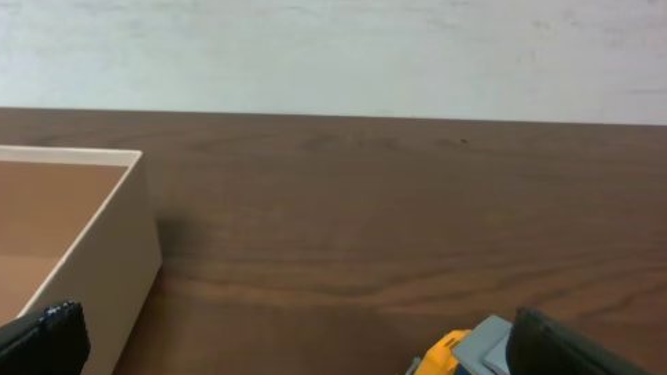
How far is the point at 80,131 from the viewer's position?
0.529 metres

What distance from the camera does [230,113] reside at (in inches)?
23.43

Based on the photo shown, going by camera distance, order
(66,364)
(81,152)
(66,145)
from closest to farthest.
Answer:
(66,364), (81,152), (66,145)

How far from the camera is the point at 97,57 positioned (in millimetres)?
542

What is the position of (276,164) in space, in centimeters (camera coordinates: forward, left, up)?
(49.1, 6.4, 2.5)

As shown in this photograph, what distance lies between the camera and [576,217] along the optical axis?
444 millimetres

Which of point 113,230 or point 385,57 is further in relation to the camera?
point 385,57

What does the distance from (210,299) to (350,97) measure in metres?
0.344

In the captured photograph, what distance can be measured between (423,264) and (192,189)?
0.233 metres

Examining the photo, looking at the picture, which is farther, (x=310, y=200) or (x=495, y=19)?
(x=495, y=19)

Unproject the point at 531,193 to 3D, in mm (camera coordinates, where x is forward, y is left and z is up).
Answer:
(473, -199, -6)

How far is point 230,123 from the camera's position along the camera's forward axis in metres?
0.572

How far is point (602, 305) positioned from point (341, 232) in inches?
8.00

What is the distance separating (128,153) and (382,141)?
33.1cm

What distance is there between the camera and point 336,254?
37.6 centimetres

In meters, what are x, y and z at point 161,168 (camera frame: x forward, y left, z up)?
(0.470, 0.187, 0.020)

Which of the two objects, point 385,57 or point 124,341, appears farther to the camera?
point 385,57

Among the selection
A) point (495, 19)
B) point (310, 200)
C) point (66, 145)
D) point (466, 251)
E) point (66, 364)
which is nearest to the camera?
point (66, 364)

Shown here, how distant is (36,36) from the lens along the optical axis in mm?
526

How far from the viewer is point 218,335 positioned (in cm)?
29.8

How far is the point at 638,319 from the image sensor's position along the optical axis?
34.0cm

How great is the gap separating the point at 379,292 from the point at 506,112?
366 mm

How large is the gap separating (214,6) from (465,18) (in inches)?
11.60
